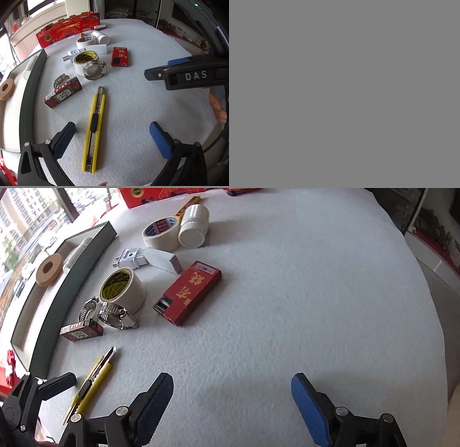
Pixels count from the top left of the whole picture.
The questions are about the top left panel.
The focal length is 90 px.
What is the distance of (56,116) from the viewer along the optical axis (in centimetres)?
11.7

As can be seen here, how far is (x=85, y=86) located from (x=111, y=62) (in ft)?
0.23

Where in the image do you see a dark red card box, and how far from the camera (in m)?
(62,94), 0.120 m

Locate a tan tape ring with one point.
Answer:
[6, 89]

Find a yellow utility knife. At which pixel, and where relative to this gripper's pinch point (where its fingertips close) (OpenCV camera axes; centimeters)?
(94, 127), offset (-2.2, 0.2, -2.8)

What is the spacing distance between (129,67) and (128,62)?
0.01 metres

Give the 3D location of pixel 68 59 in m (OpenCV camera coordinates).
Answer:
(-0.103, -0.092, 0.175)

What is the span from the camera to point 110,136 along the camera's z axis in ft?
0.35

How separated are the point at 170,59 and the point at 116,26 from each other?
0.31 m

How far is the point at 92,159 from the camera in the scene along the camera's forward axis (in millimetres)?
85

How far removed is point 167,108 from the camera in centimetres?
12.4

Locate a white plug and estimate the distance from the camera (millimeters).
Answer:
[71, 55], 168 millimeters

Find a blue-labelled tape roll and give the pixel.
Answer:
[85,41]

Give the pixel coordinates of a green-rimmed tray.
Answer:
(28, 89)

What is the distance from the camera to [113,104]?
128mm

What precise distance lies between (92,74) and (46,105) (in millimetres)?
102

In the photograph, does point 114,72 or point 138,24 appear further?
point 138,24

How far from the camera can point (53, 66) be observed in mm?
180

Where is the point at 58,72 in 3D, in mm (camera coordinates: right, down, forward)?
(-121, -55, 166)

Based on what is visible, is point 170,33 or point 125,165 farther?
point 170,33

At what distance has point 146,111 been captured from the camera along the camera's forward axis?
0.12 meters

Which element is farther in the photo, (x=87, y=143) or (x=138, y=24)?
(x=138, y=24)

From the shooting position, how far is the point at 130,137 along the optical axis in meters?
0.10
